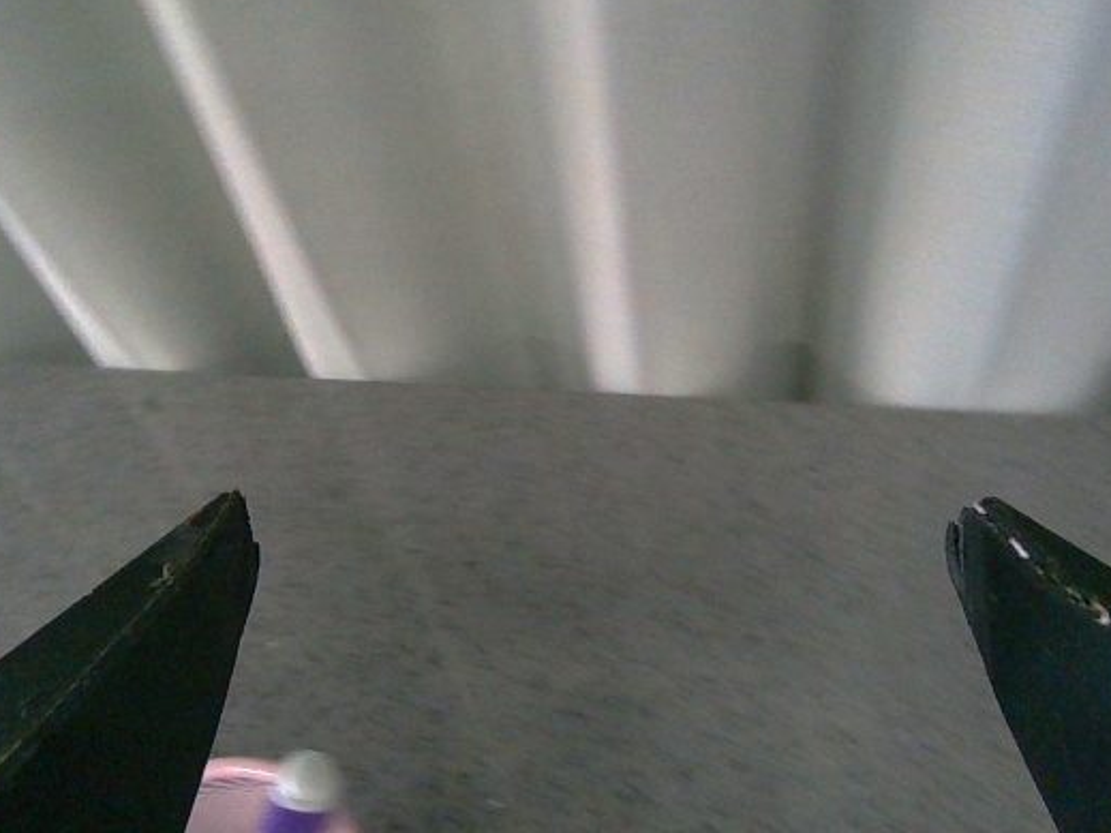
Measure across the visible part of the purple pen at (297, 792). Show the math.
Actual size ≈ 1.7 cm
Edges: (268, 792), (341, 792)
Size in the image = 341 - 268 = 73 px
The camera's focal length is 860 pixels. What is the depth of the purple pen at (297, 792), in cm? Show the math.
Depth = focal length × actual size / size in the image = 860 × 1.7 / 73 = 20.0 cm
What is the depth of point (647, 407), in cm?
42.5
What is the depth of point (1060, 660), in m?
0.080
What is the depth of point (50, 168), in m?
0.412
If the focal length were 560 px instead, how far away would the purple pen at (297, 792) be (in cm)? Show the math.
Depth = focal length × actual size / size in the image = 560 × 1.7 / 73 = 13.0 cm
